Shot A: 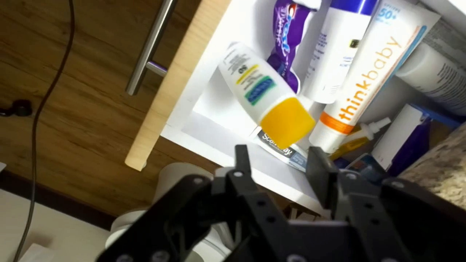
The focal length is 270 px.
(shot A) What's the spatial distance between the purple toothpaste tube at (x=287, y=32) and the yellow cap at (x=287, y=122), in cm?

9.0

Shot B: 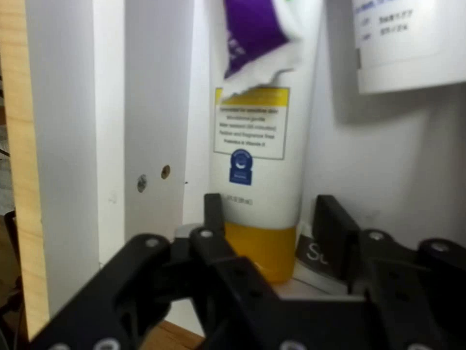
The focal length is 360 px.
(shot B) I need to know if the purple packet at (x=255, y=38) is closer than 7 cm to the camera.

no

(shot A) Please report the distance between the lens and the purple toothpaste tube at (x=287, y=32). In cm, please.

25.0

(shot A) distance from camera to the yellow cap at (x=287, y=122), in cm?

22.1

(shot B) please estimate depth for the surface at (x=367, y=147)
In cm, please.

15.8

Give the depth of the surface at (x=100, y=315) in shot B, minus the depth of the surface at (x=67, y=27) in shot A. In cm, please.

-90.6

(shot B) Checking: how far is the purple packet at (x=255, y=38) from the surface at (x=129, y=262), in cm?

9.3

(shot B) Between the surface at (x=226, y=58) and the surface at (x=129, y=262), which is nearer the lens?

surface at (x=129, y=262)

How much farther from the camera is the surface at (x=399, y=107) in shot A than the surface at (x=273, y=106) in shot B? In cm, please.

14.1

